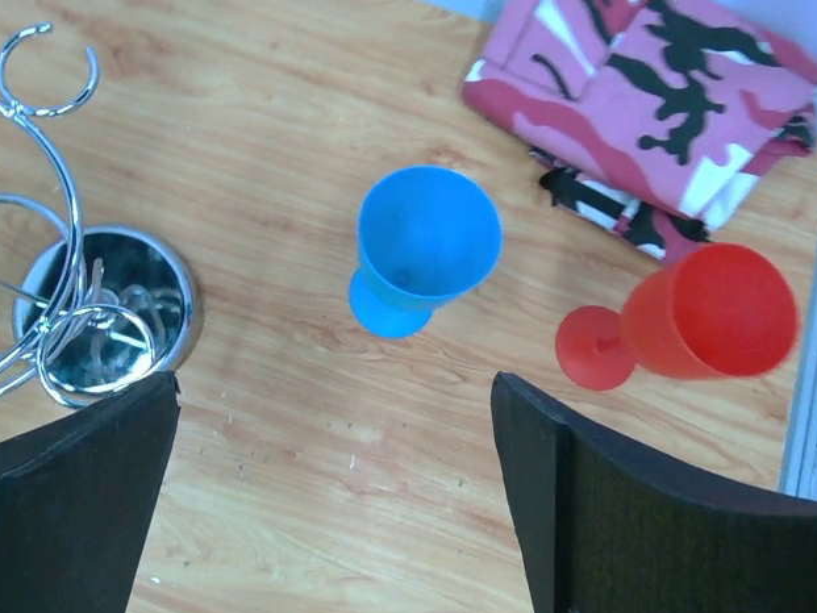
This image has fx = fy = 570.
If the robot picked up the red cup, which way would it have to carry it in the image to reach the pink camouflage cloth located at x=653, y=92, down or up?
up
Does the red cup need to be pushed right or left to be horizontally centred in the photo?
left
